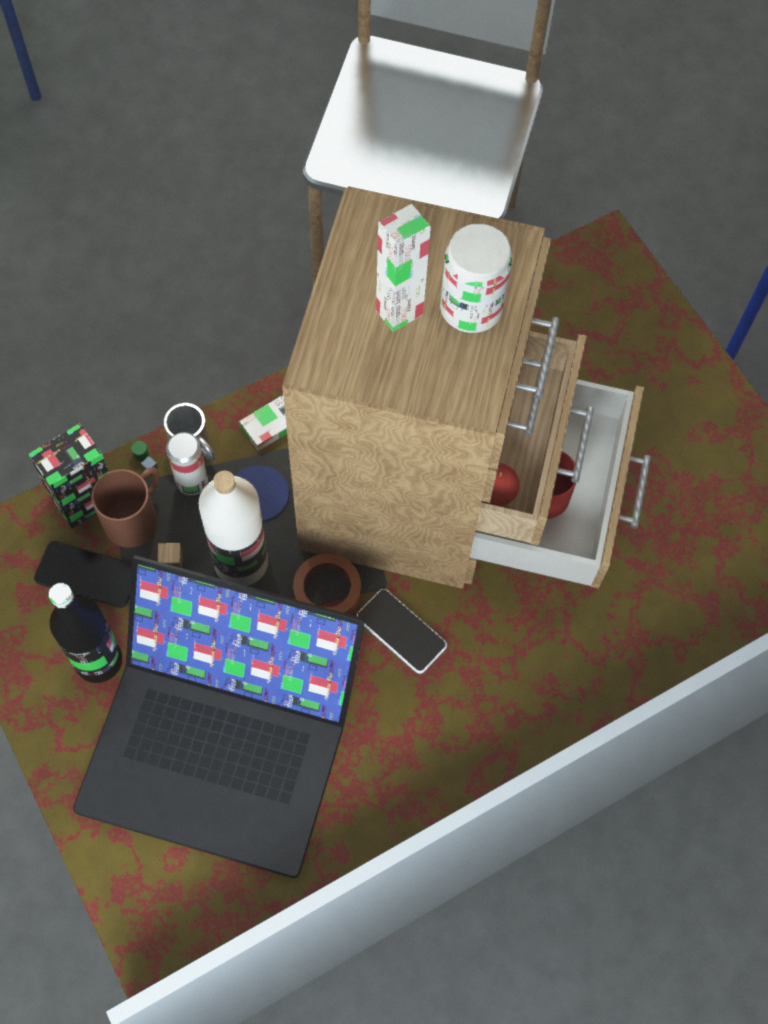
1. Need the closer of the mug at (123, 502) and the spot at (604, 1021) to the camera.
Weighing the mug at (123, 502) against the spot at (604, 1021) for camera distance, the nearer is the mug at (123, 502).
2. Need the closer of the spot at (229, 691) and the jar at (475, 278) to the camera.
Weighing the spot at (229, 691) against the jar at (475, 278) for camera distance, the nearer is the jar at (475, 278).
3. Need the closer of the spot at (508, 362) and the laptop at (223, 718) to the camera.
Weighing the spot at (508, 362) against the laptop at (223, 718) for camera distance, the nearer is the spot at (508, 362).
